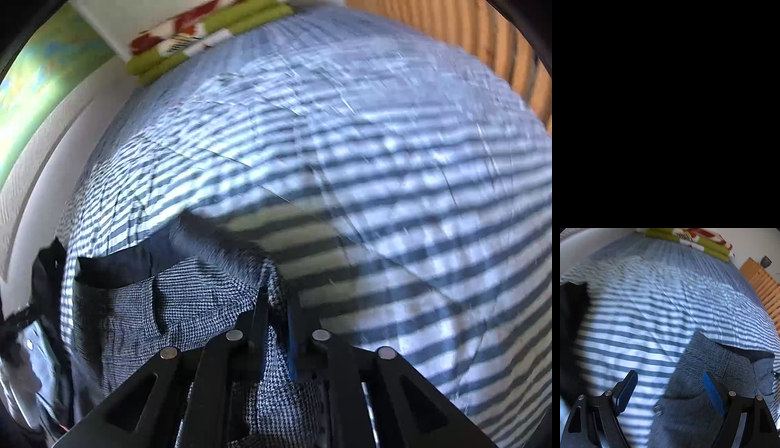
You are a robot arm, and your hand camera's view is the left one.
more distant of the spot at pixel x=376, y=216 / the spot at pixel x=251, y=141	spot at pixel x=251, y=141
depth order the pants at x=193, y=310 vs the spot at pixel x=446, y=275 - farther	pants at x=193, y=310
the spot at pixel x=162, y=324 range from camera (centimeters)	16.7
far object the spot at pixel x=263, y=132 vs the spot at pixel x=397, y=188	spot at pixel x=263, y=132
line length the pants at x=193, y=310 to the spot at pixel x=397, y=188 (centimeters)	19.5
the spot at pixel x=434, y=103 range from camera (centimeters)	16.1
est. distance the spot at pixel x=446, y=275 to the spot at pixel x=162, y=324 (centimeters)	23.8
